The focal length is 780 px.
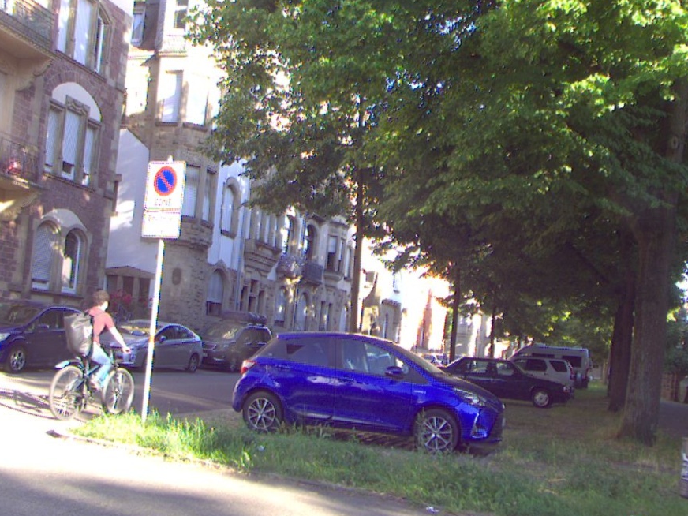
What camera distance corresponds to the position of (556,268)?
1128 inches

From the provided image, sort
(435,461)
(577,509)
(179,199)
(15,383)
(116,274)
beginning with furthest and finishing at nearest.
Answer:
(116,274), (15,383), (179,199), (435,461), (577,509)

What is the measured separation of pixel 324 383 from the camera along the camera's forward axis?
10.7 m

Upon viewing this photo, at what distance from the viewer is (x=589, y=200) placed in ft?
37.6

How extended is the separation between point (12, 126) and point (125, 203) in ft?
35.6

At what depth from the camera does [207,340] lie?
27.3 meters

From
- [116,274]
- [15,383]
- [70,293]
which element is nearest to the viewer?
[15,383]

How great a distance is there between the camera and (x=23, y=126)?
72.5ft

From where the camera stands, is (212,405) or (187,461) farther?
(212,405)

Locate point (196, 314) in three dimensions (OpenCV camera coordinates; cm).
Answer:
(-623, 232, 3256)

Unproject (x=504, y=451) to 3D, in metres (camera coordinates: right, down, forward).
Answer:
(2.16, 2.52, 10.39)

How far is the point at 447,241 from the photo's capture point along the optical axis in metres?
17.1

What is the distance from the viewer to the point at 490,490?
7.26 meters

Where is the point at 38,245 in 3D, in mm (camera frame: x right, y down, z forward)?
(-9290, -346, 23477)

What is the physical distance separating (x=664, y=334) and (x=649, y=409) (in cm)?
117

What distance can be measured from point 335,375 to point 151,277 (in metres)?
22.4

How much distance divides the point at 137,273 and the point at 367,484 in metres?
25.9

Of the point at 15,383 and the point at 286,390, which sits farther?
the point at 15,383

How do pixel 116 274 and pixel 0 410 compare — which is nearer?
pixel 0 410

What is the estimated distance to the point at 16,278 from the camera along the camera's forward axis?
21984 millimetres

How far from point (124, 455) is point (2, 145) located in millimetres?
14359

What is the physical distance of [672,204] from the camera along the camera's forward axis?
36.2ft

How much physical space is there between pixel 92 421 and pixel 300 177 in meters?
8.26
